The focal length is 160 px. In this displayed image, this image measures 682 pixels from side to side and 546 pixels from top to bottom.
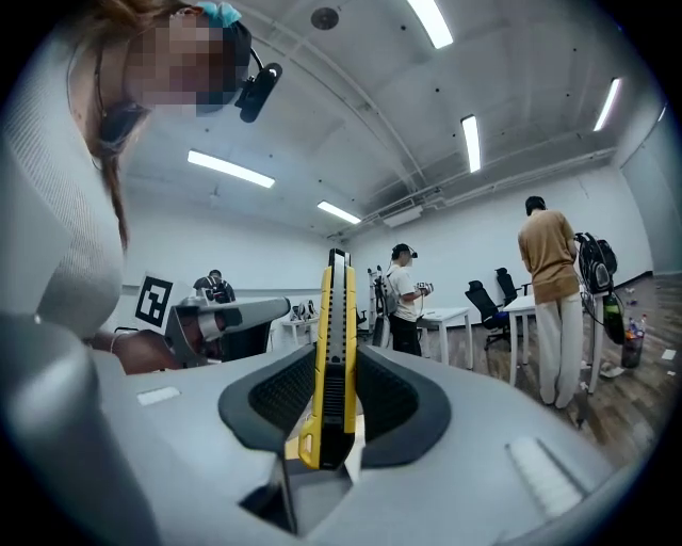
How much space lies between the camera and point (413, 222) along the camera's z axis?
3394 millimetres

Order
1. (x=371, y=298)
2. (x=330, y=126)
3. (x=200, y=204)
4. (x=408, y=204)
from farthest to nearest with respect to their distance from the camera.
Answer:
(x=371, y=298) > (x=408, y=204) > (x=200, y=204) > (x=330, y=126)

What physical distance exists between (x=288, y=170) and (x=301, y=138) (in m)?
0.585

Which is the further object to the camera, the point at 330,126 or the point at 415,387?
the point at 330,126

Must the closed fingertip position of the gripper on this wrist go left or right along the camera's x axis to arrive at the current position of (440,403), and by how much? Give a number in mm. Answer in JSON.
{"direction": "right", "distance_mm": 52}

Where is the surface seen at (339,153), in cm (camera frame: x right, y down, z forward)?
(-2.4, -175.7, 211.9)

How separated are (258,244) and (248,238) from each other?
0.222m

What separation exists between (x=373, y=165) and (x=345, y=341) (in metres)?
3.004

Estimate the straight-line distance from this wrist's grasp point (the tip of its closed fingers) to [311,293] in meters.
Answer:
3.703

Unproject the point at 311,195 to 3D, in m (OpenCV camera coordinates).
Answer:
(-0.563, -1.419, 2.907)

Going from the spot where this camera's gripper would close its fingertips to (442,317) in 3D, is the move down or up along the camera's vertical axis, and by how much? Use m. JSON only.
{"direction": "down", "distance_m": 0.375}

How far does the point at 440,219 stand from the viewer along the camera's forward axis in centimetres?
298.2

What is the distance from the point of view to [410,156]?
2157 millimetres

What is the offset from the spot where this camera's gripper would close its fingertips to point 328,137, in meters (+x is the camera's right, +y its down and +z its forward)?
(-0.160, -1.859, 1.721)

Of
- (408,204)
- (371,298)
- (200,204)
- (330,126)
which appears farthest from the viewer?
(371,298)

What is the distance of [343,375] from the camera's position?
101mm

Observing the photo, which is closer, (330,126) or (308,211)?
(330,126)

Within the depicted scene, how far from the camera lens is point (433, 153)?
87.76 inches

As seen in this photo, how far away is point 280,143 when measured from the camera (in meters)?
1.775

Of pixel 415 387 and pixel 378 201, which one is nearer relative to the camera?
pixel 415 387

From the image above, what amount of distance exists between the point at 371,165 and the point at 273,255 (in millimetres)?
2505

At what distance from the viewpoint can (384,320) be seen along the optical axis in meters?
1.362

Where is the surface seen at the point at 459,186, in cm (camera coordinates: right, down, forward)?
(229.4, -161.1, 248.6)

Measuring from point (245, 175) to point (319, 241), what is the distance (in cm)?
249.5

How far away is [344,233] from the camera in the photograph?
4104 mm

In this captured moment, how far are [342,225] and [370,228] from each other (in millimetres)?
728

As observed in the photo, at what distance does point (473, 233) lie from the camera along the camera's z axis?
8.289 ft
